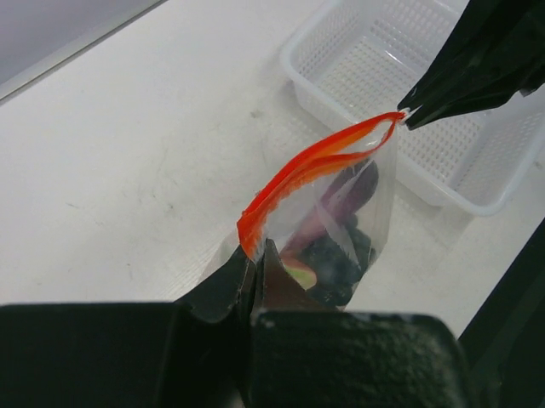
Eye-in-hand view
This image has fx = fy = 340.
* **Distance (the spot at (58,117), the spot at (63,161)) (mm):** 72
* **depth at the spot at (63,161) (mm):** 471
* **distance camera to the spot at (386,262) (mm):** 482
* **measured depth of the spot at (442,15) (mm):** 522
